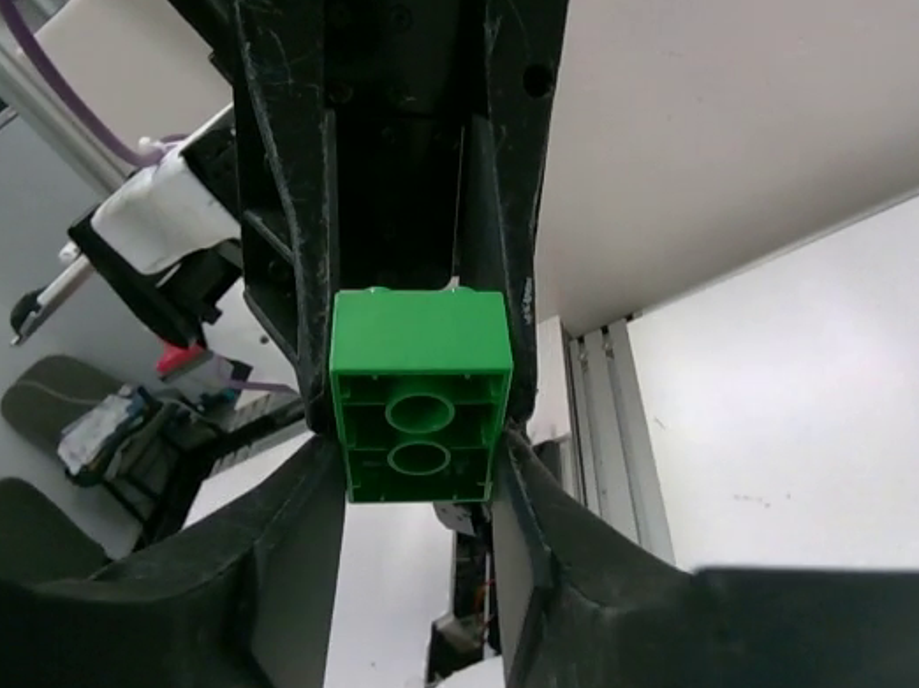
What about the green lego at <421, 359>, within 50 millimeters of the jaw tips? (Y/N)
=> Y
